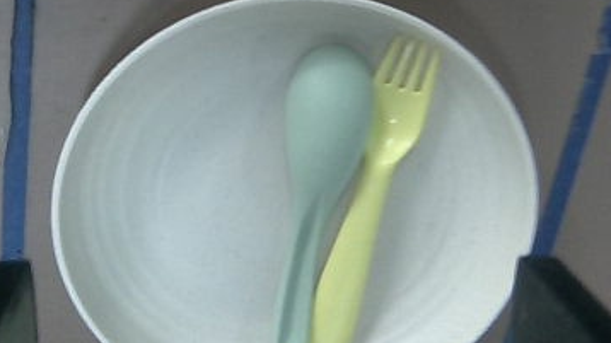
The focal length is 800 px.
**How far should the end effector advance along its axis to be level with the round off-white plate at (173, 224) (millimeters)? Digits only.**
181

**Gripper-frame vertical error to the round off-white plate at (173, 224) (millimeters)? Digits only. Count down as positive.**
63

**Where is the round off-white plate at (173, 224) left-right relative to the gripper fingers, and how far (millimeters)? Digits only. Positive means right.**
-34

